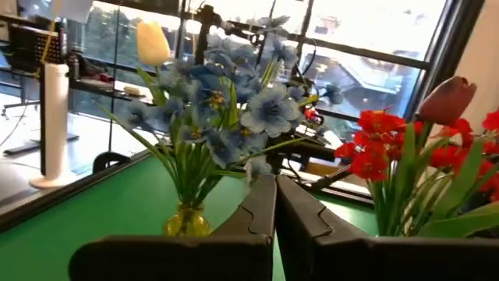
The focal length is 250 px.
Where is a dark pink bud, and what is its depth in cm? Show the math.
Pixel: (447, 99)
Edges: (434, 89), (462, 114)
Apparent span = sqrt((462 - 434)^2 + (114 - 89)^2) = 38 px
Physical span: about 3.4 cm
Distance = focal length * physical span / apparent span = 250 * 3.4 / 38 = 22.4 cm
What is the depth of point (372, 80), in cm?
350.6
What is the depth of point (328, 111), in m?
3.665
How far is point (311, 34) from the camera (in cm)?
341.4
